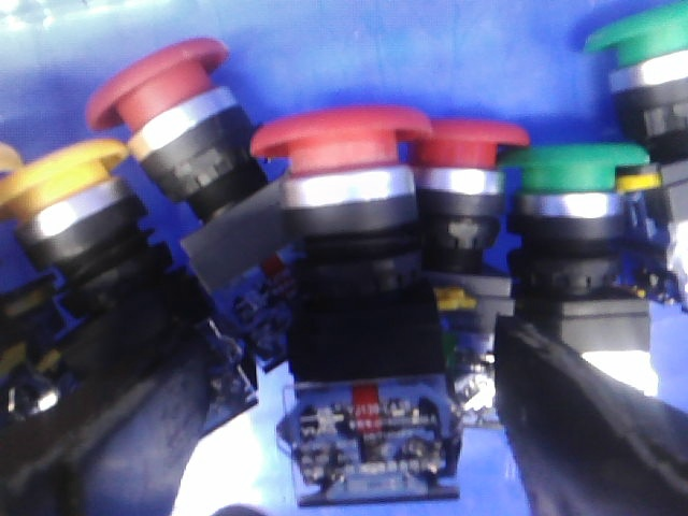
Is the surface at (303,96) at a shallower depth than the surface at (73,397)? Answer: Nope
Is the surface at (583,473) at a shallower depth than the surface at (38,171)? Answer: Yep
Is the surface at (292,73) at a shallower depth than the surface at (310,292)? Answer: Nope
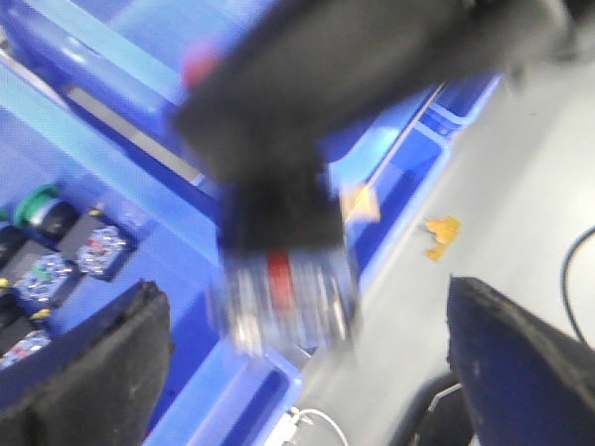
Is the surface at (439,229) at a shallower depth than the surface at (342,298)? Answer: Nope
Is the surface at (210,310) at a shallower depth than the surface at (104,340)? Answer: Nope
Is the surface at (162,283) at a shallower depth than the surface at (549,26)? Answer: Nope
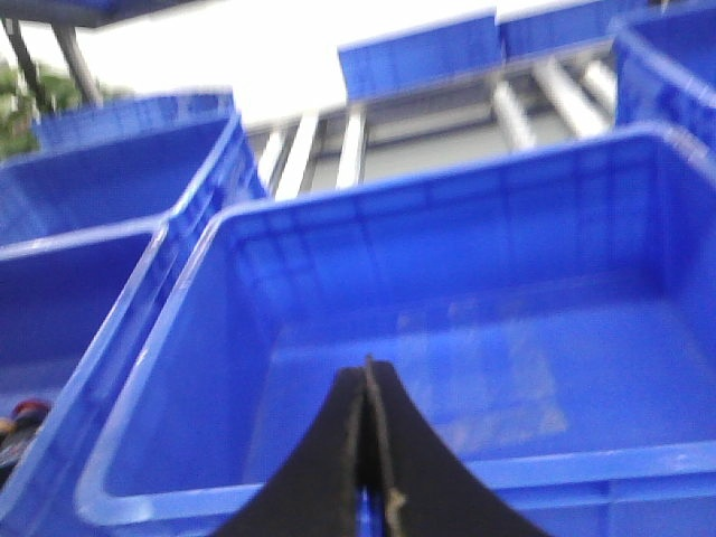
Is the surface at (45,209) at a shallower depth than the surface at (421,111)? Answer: Yep
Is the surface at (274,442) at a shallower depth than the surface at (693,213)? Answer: Nope
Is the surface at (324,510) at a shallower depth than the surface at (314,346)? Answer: Yep
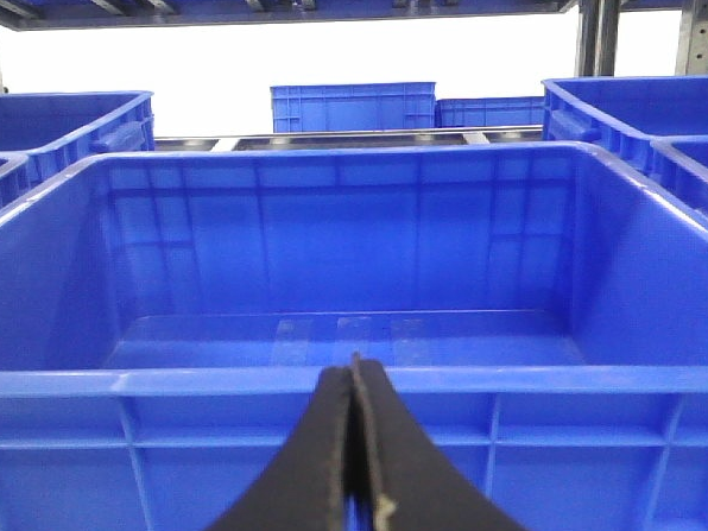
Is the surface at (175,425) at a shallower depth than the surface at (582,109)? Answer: Yep
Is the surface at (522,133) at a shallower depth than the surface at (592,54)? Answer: Yep
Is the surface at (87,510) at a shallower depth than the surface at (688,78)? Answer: Yep
